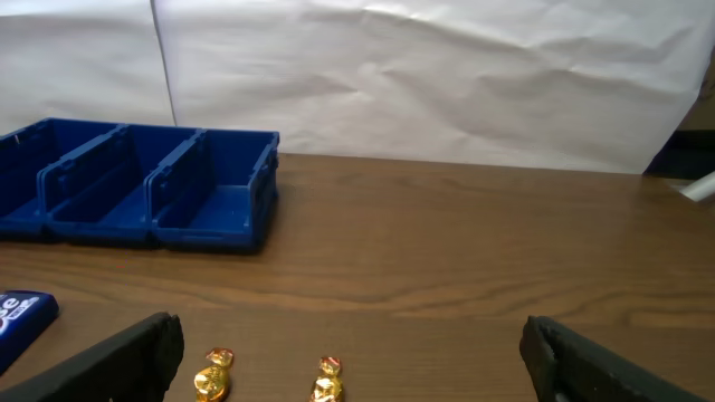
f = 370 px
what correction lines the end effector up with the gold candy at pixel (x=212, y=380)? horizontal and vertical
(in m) left: 0.10m, down: 0.14m
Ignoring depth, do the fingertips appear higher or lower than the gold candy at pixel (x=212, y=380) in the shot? higher
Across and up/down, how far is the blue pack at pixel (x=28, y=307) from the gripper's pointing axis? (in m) left: 0.25m, down: 0.12m
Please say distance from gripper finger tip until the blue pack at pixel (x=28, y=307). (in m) around 0.30m
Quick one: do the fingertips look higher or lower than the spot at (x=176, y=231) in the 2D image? lower
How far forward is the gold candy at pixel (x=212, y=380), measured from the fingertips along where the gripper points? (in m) around 0.08m
